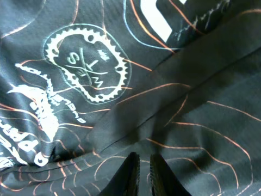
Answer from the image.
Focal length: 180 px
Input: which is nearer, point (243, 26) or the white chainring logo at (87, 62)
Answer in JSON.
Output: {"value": "point (243, 26)"}
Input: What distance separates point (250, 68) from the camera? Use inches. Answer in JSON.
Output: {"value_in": 3.0}
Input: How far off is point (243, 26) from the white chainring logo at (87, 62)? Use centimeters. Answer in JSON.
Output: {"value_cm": 7.6}
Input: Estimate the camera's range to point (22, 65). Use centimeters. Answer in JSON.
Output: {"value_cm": 11.1}
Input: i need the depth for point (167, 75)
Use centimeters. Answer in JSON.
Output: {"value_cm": 8.9}
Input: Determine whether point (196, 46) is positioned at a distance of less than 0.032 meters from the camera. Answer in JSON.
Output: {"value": false}
